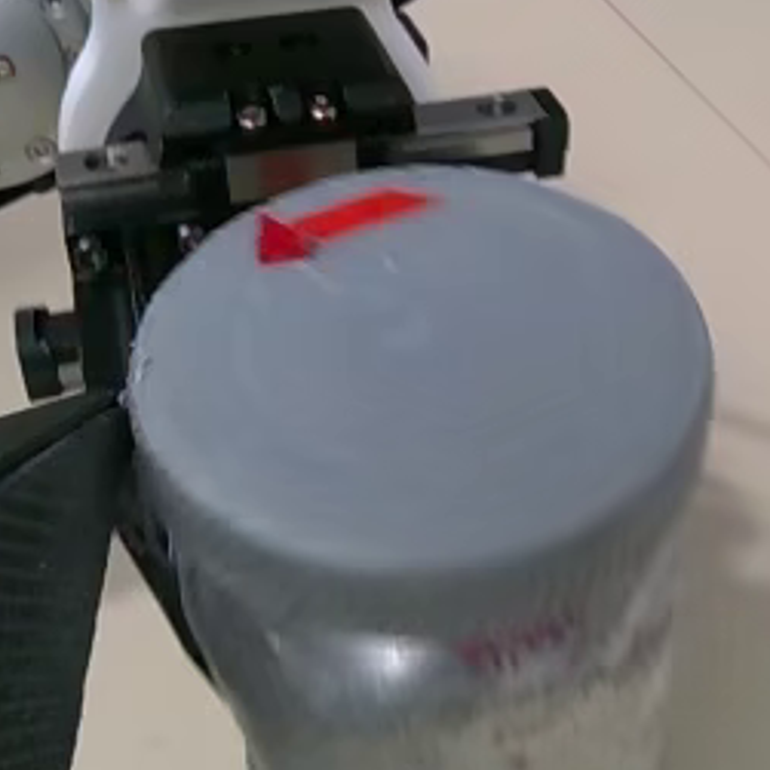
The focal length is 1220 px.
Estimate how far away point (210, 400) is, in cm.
9.6
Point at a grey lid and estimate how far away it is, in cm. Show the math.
Location: (431, 415)
Opposite edges: (145, 459), (703, 325)
Span in the image = sqrt((703 - 145)^2 + (459 - 325)^2) = 574 px
True span: about 4.7 cm
Depth = focal length * true span / span in the image = 1220 * 4.7 / 574 = 10.0 cm
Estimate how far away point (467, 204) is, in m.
0.116
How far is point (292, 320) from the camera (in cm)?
10.2
